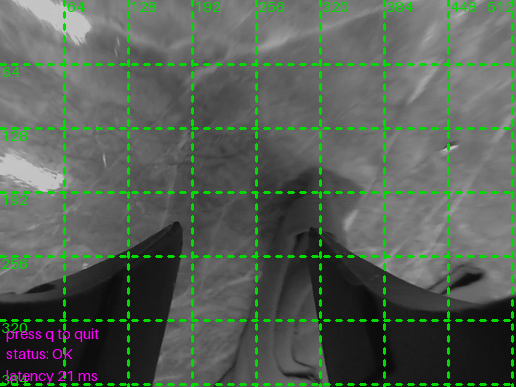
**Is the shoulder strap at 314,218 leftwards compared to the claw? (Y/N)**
N.

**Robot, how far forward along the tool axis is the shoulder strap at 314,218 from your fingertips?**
0.03 m.

